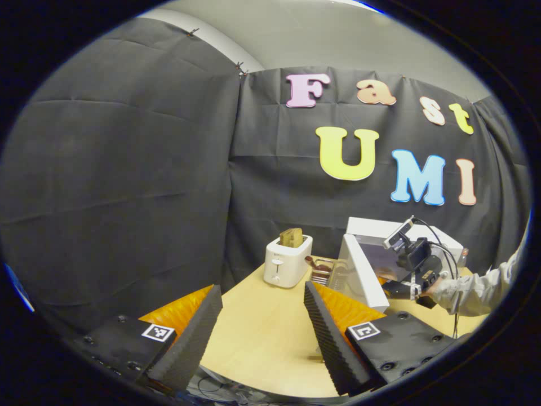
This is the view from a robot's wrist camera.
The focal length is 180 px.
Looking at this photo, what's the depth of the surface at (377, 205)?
847 mm
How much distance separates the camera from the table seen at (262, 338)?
340 mm
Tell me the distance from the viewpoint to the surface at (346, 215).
904 mm
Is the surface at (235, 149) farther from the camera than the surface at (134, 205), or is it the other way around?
the surface at (235, 149)
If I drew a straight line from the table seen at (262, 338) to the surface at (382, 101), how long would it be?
1409 mm
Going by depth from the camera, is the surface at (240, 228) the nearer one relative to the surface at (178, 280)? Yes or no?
no
